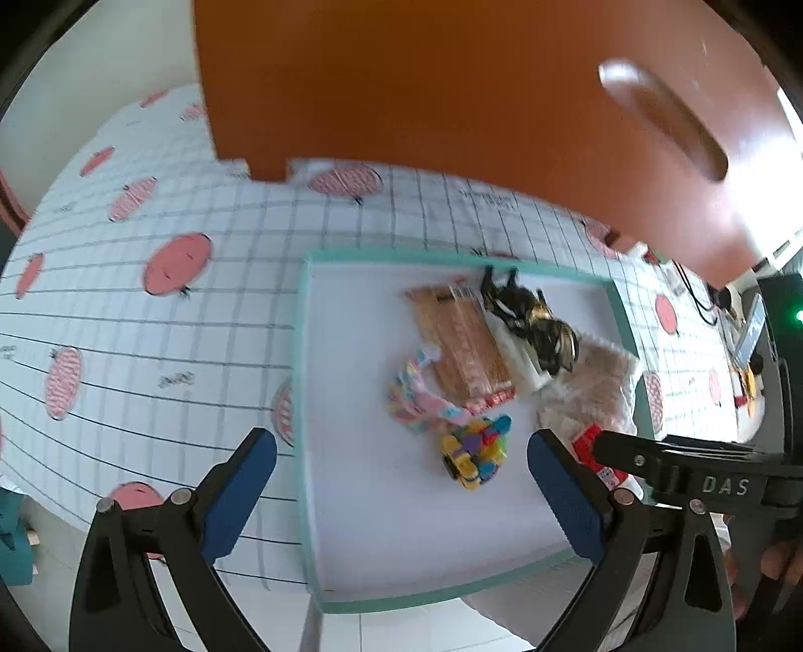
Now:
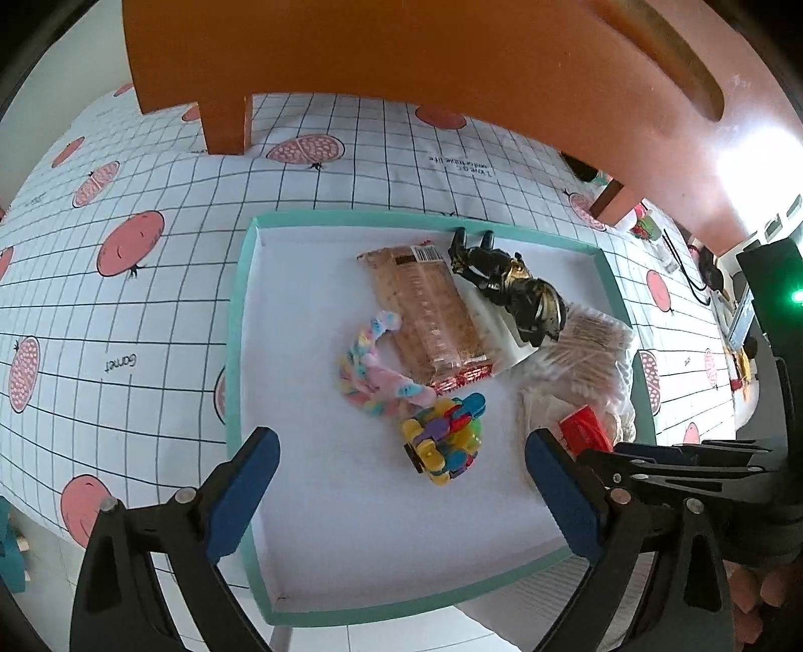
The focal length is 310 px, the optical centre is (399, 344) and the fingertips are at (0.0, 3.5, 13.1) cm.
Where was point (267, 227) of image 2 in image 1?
[318, 262]
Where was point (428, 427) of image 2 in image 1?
[464, 442]
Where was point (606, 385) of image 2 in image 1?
[611, 407]
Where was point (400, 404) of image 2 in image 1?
[441, 423]
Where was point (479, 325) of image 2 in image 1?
[506, 355]
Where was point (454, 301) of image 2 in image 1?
[485, 336]
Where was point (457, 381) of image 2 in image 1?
[486, 403]
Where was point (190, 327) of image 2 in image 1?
[246, 349]
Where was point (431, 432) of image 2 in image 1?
[468, 447]
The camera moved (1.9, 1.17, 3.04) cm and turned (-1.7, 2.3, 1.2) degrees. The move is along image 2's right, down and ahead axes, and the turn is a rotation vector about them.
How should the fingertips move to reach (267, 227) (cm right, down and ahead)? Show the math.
In image 1: (318, 262)
Lens distortion: too large to triangulate
Depth by eye: about 18.7 cm
Right of the camera: about -9.0 cm
Down from the camera: about -8.0 cm
From the fingertips = (right, down, depth) - fingertips = (-9.0, -8.0, 18.7) - (0.0, 3.5, 13.1) = (-9.0, -11.5, 5.6) cm
Would the fingertips close on that exact spot? no
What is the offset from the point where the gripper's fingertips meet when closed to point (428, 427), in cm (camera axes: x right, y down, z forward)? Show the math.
In image 1: (464, 442)
Lens distortion: too large to triangulate
Depth by eye: about 14.2 cm
Right of the camera = (x - centre x) * depth / focal length = (428 - 399) * 14.2 / 310 = 1.3 cm
Down from the camera = (y - centre y) * depth / focal length = (427 - 344) * 14.2 / 310 = 3.8 cm
From the fingertips = (right, down, depth) - fingertips = (1.3, 3.8, 14.2) - (0.0, 3.5, 13.1) = (1.3, 0.3, 1.1) cm
Would the fingertips close on that exact spot? maybe
